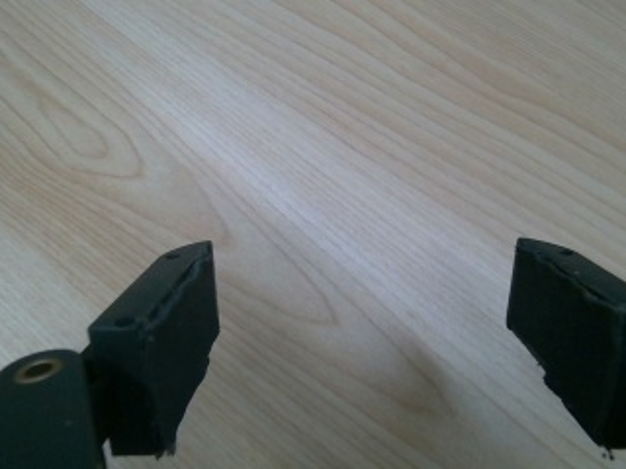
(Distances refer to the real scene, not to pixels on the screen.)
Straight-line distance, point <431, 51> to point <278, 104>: 0.074 m.
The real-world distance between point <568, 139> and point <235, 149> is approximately 0.131 m.
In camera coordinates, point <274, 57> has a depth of 0.168 m.
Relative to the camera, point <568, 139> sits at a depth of 0.167 m.
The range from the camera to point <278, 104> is 0.158 m.
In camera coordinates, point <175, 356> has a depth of 0.070 m.
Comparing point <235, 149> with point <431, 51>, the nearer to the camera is point <235, 149>.
